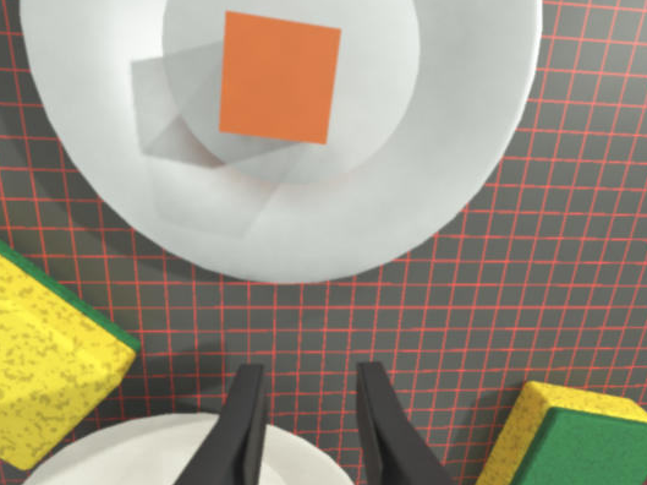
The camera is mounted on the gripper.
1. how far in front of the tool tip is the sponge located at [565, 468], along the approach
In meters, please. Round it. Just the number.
0.04
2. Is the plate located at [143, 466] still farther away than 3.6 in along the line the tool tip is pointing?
No
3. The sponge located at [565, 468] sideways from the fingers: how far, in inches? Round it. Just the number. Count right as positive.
5
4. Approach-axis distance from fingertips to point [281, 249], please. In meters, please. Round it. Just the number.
0.03
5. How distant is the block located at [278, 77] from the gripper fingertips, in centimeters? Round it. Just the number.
11
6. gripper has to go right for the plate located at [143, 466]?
No
